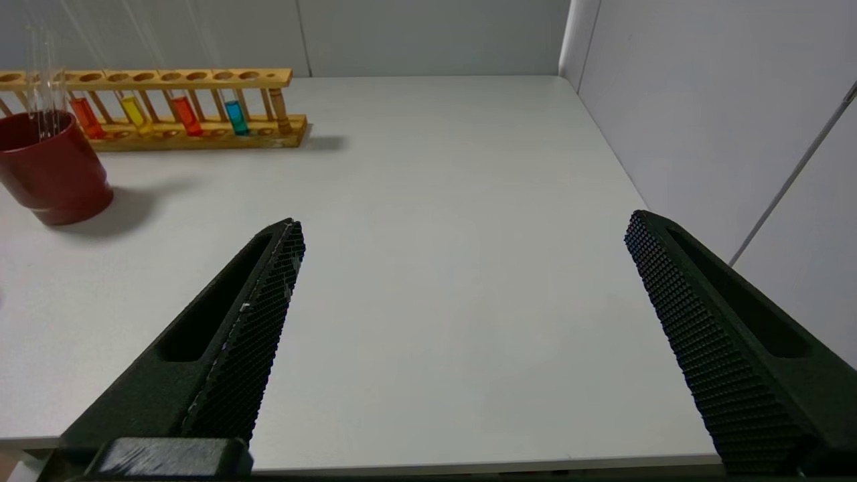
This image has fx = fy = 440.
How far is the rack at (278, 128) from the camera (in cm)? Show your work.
True size ≈ 9.9 cm
Edge pixels: (185, 70), (186, 148)
Size in pixels = sqrt((186 - 185)^2 + (148 - 70)^2) = 78 px
Depth = focal length * true size / size in pixels = 440 * 9.9 / 78 = 55.8 cm
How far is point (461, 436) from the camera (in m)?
0.29
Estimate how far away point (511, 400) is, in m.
0.31
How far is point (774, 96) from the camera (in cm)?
32.8
